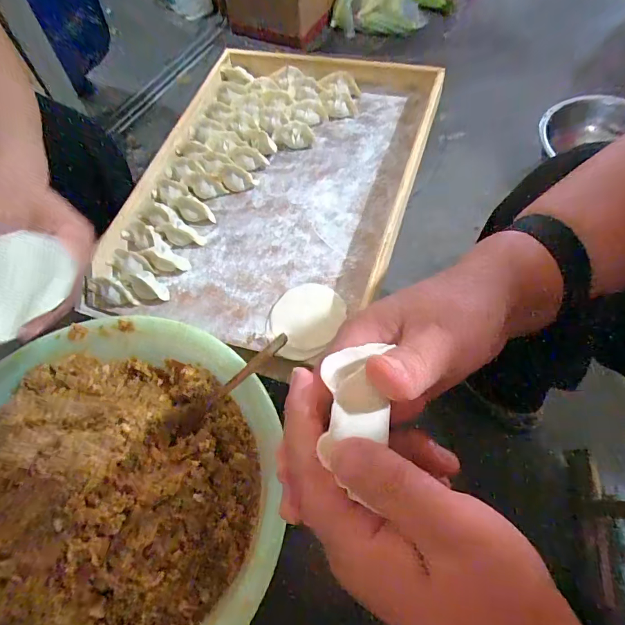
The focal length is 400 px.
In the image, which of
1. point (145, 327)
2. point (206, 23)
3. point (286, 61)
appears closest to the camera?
point (145, 327)

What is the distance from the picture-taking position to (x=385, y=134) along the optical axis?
1.881 feet

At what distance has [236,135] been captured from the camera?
0.567m

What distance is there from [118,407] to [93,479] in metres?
0.065

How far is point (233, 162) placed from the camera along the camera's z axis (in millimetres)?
546

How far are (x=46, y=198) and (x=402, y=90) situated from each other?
1.715 ft

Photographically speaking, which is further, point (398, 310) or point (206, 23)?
point (206, 23)

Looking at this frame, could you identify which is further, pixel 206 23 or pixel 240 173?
pixel 206 23

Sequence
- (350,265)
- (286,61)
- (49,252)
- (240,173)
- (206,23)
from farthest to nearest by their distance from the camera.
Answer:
(206,23)
(286,61)
(240,173)
(350,265)
(49,252)

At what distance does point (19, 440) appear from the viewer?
323 millimetres

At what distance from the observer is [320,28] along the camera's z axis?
1.388 metres

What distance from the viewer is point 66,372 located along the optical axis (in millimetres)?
386

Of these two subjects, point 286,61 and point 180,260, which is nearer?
point 180,260

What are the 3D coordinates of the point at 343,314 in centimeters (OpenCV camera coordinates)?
(3.3, 0.2, 43.3)

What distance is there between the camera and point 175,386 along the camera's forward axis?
41.0 centimetres

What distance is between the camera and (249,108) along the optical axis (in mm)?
582

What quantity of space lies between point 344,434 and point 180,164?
48.8 centimetres

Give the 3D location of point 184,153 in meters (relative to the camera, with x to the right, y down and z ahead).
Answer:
(-0.177, -0.221, 0.561)

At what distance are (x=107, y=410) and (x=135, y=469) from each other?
2.22 inches

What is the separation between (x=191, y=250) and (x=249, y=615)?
1.253 ft

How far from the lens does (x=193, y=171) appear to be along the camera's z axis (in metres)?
0.536

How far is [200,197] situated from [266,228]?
0.110m

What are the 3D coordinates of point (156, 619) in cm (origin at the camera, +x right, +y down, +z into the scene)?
(-12.2, 24.1, 31.7)
